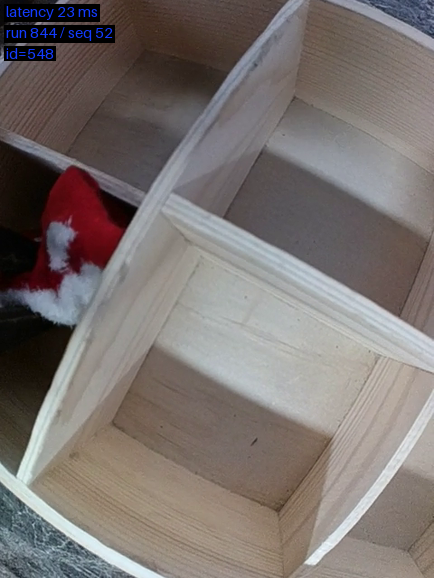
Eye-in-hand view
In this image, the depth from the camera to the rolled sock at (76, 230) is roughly 2.3 inches.
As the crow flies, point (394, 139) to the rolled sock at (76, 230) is 4.4 inches.
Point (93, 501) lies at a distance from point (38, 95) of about 5.1 inches.
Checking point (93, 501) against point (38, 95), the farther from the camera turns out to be point (38, 95).
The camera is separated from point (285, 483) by 3.8 inches.
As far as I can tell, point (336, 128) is 4.1 inches from the camera.
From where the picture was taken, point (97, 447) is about 3.4 inches away.
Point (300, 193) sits 4.1 inches from the camera.
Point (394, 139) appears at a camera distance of 3.8 inches.
